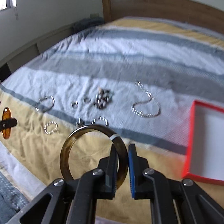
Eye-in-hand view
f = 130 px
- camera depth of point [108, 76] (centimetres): 45.6
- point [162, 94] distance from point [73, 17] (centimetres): 196.9
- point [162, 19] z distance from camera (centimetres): 107.5
